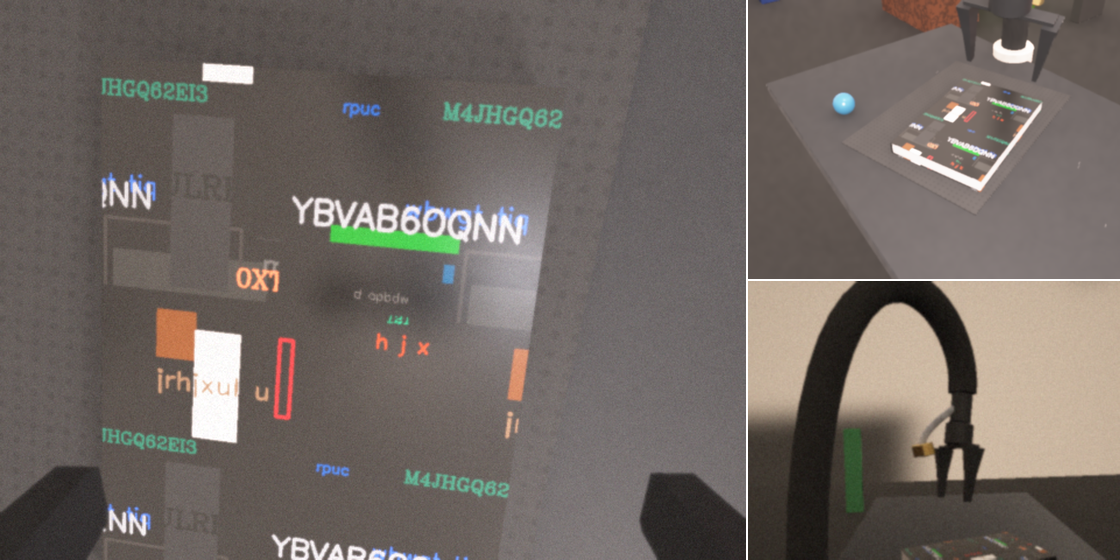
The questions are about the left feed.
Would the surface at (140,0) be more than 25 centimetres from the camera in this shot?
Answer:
no
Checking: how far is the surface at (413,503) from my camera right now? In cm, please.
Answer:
approx. 19.2 centimetres
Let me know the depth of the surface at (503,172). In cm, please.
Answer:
approx. 17.0 centimetres
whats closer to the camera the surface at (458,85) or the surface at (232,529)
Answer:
the surface at (458,85)
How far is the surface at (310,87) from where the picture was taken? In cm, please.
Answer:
approx. 17.2 centimetres
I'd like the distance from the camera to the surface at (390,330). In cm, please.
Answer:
approx. 18.3 centimetres
